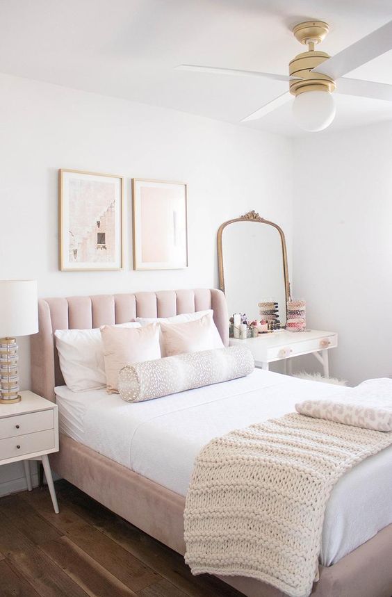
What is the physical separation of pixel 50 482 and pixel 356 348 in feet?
9.17

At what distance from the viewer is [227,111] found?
12.9ft

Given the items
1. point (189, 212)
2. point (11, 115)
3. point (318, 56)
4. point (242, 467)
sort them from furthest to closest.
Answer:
1. point (189, 212)
2. point (11, 115)
3. point (318, 56)
4. point (242, 467)

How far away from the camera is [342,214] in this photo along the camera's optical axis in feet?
15.1

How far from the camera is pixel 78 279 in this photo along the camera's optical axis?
136 inches

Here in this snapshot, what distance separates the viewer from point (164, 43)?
2678mm

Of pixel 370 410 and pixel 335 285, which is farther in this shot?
pixel 335 285

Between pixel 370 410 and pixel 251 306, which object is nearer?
pixel 370 410

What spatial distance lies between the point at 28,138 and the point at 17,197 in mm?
368

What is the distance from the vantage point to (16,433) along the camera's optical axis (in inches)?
108

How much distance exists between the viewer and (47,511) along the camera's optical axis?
2.96 m

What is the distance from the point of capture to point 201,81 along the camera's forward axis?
3.27m

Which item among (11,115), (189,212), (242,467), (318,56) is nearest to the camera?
(242,467)

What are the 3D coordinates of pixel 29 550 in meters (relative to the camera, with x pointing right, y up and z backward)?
(-0.79, -1.20, -2.53)

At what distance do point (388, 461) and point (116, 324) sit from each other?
1972 mm

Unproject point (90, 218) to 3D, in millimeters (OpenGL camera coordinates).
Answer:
(-691, 524, -3482)

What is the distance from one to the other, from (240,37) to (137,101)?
124 cm

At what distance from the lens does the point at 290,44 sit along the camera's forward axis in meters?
2.71

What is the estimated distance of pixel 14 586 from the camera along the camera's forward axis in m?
2.25

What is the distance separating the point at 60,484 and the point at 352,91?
2780 mm

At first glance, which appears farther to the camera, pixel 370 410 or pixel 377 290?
pixel 377 290

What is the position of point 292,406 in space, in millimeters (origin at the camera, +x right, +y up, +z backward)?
(496, -551, -2717)

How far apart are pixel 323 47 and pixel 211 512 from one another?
2334mm
